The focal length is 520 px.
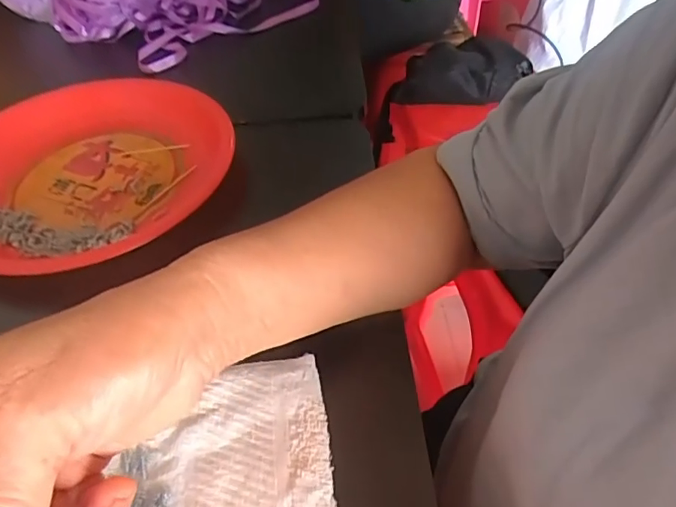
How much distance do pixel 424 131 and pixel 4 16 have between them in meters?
0.62

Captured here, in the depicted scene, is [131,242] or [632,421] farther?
[131,242]

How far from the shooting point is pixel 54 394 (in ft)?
0.60

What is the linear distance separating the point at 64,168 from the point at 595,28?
1.34 metres

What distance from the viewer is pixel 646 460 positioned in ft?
0.64

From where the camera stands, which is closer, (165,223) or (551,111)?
(551,111)

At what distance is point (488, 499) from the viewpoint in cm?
28.9

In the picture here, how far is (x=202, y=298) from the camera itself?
22.3 cm

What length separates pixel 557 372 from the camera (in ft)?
0.78

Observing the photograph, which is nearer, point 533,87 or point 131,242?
point 533,87

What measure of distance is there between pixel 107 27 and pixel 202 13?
10.5 cm

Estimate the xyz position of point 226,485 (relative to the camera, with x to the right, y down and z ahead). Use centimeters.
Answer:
(-5.6, 12.0, 27.6)

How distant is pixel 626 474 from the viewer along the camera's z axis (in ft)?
0.66

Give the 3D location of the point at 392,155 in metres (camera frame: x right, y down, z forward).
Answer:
(0.121, -0.216, 1.130)

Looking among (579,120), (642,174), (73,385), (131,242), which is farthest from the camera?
(131,242)

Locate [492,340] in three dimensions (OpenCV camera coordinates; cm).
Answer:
(21.9, 12.3, 71.1)

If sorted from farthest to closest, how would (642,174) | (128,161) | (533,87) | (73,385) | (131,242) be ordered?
(128,161), (131,242), (533,87), (642,174), (73,385)

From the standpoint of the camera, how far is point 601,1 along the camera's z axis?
50.85 inches

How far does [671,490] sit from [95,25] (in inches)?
26.47

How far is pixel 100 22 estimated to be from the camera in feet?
1.99

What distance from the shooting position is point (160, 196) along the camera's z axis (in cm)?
43.5

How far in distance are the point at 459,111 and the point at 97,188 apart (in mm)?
697

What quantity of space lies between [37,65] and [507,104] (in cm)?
59.2
